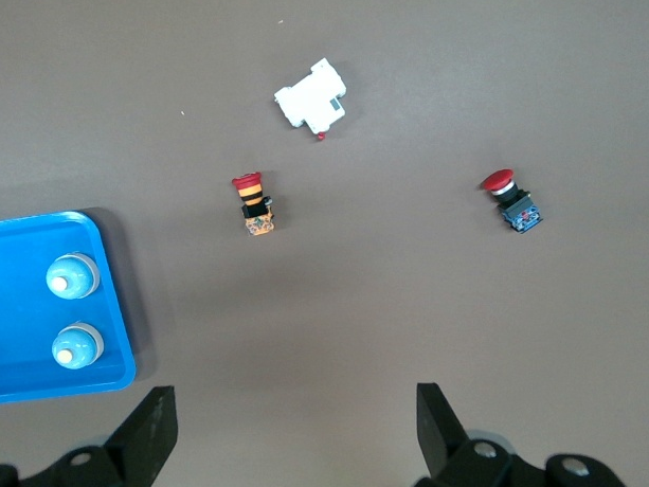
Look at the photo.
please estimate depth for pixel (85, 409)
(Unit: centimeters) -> Roughly 63.1 cm.
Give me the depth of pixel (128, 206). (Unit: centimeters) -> Estimated at 55.4 cm.
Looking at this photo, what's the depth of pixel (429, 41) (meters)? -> That's 0.492 m.
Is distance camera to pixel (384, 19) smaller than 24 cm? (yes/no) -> no
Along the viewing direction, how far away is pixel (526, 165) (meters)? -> Pixel (526, 165) sits about 0.520 m away.
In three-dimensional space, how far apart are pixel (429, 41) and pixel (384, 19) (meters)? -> It's about 0.060 m.
